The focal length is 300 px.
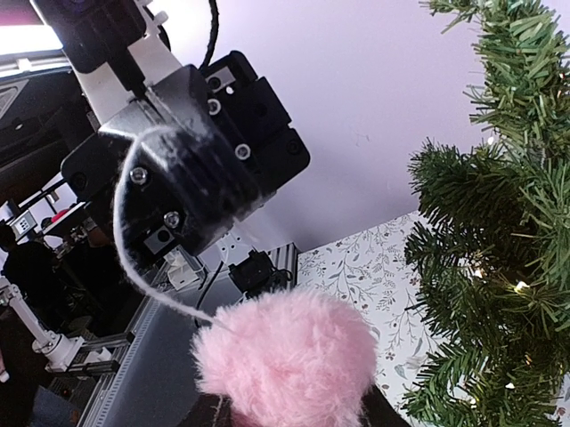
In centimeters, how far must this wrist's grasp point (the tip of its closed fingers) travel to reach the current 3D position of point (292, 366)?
2.5

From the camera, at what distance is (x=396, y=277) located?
22.09 inches

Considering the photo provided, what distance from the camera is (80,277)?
2.956m

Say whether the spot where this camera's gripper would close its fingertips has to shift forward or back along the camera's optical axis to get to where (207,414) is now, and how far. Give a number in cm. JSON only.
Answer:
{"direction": "back", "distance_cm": 3.4}

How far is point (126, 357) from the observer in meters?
0.707

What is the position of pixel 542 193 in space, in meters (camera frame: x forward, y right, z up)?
(0.120, 0.135, 0.010)

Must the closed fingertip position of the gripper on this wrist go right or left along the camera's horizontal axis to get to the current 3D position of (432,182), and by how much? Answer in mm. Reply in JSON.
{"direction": "right", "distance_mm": 88}

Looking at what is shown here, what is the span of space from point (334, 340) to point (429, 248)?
118 mm

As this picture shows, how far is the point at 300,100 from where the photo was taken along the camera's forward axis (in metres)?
0.674

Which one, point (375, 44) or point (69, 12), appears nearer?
point (69, 12)

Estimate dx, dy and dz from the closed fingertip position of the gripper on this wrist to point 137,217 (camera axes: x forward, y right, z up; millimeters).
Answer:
(29, -67, 50)

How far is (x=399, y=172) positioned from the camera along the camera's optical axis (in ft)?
2.423

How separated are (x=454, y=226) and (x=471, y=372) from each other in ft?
0.441

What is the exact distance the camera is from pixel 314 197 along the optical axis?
78.7 centimetres

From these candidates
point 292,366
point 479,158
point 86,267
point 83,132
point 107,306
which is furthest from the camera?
point 86,267

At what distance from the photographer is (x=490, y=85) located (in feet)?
0.437

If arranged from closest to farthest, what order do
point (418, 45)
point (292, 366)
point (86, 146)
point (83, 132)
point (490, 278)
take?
point (292, 366) → point (86, 146) → point (490, 278) → point (418, 45) → point (83, 132)

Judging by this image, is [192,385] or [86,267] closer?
[192,385]

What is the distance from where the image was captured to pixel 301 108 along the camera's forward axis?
0.683 meters

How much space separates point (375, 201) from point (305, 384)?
0.751 metres

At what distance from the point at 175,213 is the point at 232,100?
2.33 inches

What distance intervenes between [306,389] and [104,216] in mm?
105

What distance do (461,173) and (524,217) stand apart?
47 mm

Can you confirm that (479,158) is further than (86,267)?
No

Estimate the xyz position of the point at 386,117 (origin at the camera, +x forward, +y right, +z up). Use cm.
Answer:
(67.9, 24.1, 22.5)

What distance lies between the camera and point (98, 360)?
712 mm

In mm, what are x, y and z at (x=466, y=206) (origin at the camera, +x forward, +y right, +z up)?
(158, 106, 3)
